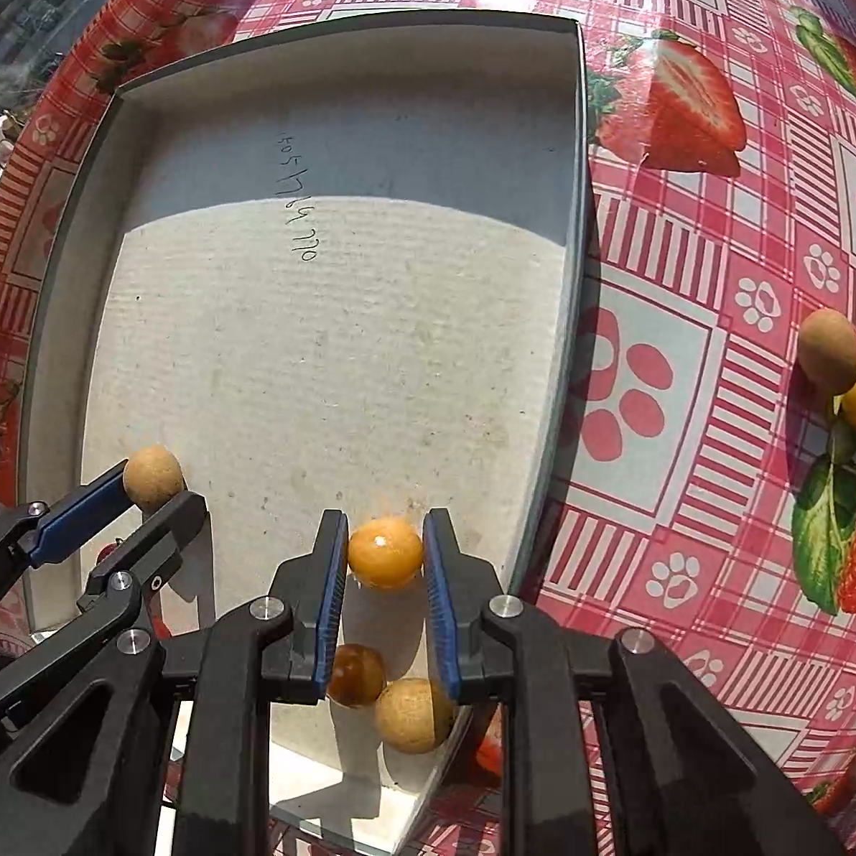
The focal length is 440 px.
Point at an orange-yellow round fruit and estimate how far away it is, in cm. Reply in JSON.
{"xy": [386, 553], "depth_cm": 11.4}
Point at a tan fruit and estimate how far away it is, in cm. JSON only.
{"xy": [413, 714], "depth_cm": 10.9}
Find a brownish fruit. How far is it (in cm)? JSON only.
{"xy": [355, 673], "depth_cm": 12.0}
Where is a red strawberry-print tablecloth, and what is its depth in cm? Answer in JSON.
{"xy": [666, 383], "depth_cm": 11.3}
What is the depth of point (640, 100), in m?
0.113
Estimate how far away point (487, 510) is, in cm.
12.6
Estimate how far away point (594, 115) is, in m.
0.120
